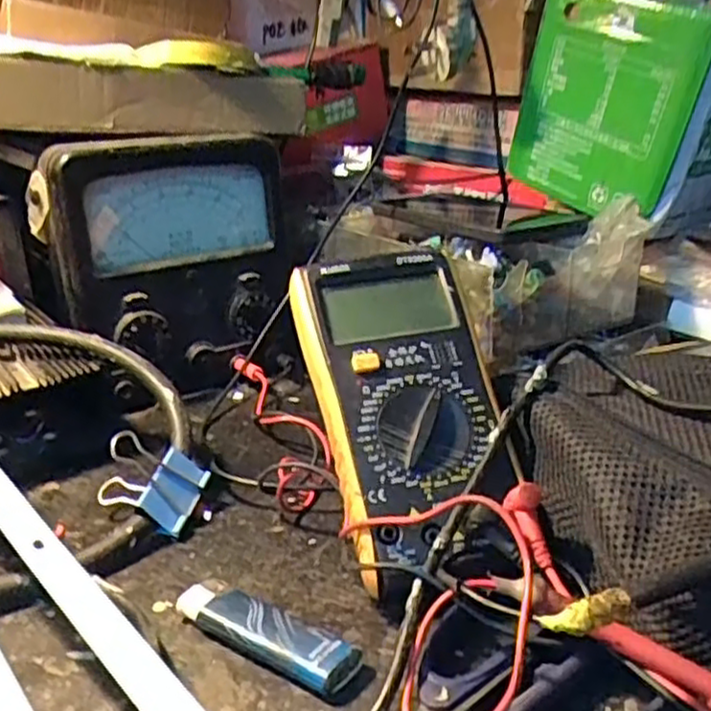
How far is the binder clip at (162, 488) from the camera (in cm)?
39.6
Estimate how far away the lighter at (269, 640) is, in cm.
29.9
